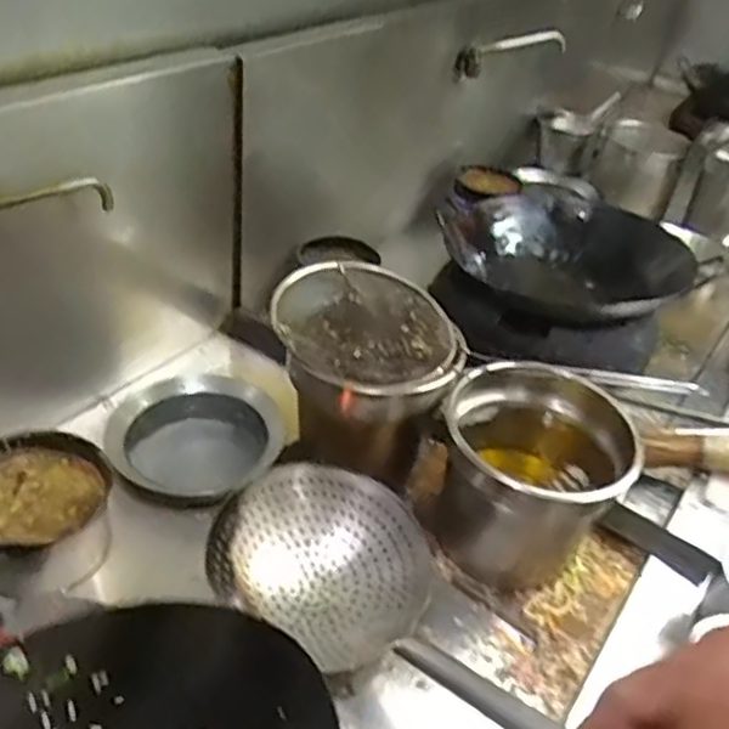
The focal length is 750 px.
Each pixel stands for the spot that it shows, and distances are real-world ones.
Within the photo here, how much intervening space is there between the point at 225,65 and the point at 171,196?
0.283 meters

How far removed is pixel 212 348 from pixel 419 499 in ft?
1.521

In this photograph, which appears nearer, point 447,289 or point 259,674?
point 259,674

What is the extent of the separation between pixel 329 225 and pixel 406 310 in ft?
1.641

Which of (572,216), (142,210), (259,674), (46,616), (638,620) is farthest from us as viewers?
(572,216)

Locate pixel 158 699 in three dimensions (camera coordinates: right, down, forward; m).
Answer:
(-0.188, 0.306, 0.681)

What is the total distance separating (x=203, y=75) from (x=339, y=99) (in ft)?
2.110

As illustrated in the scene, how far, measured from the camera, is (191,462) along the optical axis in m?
1.136

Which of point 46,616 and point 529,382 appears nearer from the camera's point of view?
point 46,616

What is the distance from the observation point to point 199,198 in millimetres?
1269

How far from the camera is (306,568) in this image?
900 millimetres

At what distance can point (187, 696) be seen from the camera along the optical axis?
0.672m

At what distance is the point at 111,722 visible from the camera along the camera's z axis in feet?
2.232

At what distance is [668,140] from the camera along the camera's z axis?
6.135 feet

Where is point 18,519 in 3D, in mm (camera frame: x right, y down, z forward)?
(-401, 180, 864)

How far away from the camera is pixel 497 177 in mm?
1733

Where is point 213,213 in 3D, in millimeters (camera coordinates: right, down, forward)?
(-262, -262, 1290)

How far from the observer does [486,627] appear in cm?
90.8

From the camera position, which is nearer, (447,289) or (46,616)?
(46,616)

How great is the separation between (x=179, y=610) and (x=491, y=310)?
0.757m

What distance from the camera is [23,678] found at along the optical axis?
68.8 centimetres

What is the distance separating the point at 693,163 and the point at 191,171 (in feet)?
4.136

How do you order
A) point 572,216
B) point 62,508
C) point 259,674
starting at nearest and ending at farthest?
1. point 259,674
2. point 62,508
3. point 572,216
